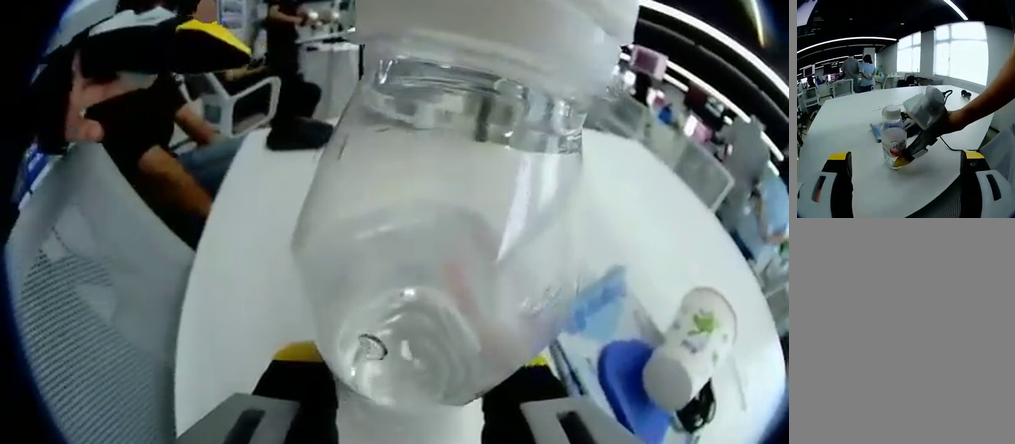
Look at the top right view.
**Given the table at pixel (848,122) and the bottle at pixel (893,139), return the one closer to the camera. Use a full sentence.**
Between the bottle at pixel (893,139) and the table at pixel (848,122), the nearer to the camera turns out to be the bottle.

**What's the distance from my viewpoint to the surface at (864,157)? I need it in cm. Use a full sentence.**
The depth of the surface at (864,157) is 26.3 cm.

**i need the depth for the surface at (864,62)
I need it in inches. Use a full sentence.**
Measured from the camera, the surface at (864,62) is 86.6 in away.

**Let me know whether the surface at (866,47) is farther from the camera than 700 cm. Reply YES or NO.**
NO

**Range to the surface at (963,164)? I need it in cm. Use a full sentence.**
In camera coordinates, the surface at (963,164) has a depth of 8.0 cm.

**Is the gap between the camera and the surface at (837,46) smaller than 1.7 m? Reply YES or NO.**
NO

